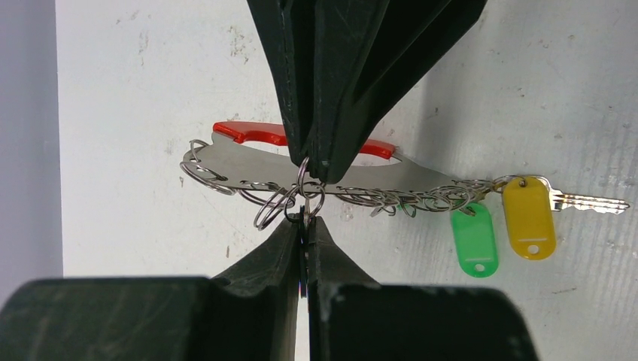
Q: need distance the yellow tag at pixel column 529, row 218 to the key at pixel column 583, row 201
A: approx. 2.9 cm
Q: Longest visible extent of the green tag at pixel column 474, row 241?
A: approx. 4.4 cm
